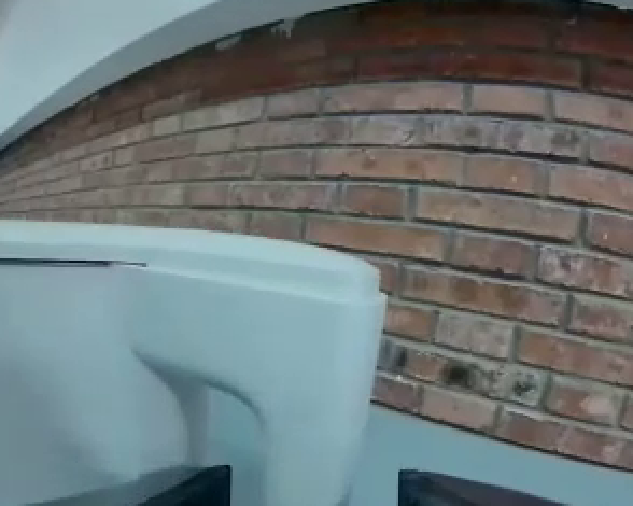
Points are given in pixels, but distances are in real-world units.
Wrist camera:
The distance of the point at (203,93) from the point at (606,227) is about 80.0 cm.
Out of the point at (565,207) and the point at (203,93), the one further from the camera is the point at (203,93).
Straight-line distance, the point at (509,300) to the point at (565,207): 15.1 cm.
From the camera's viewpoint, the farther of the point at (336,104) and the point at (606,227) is the point at (336,104).
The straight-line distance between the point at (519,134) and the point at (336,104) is 29.8 cm.
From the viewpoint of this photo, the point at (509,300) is 41.4 cm away.
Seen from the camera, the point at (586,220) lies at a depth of 37.6 cm.
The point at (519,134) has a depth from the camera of 42.5 cm.
